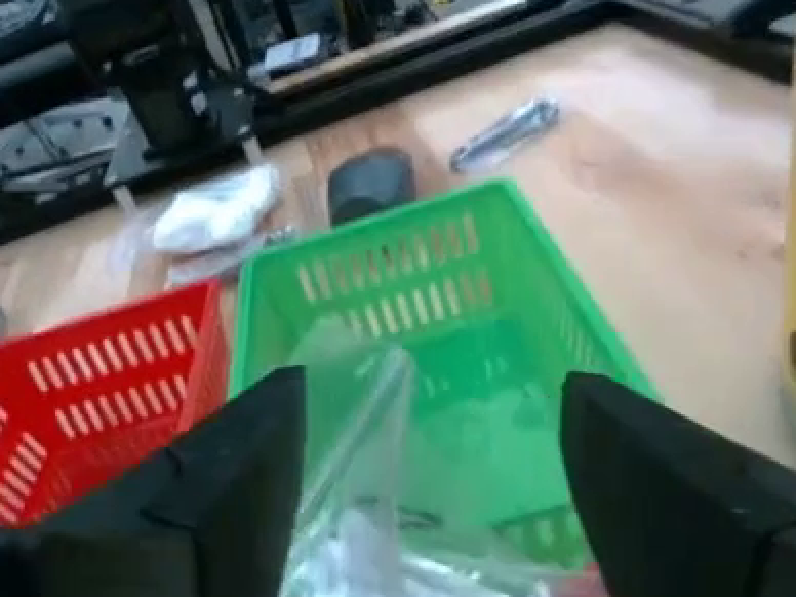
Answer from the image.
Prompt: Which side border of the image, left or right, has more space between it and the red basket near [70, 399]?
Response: right

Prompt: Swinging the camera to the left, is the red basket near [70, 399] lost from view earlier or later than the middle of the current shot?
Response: later

